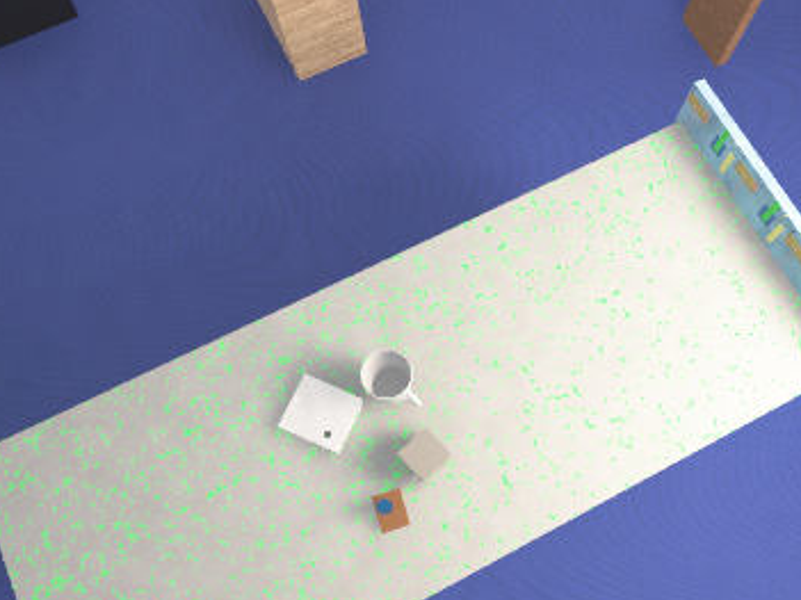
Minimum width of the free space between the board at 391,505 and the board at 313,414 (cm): 9.5
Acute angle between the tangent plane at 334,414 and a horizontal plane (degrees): 0
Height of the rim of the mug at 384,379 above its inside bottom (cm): 8.3
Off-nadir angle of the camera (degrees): 20
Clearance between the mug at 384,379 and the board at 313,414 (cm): 1.9
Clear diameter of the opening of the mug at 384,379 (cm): 8.3
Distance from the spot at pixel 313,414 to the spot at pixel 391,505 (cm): 21.2
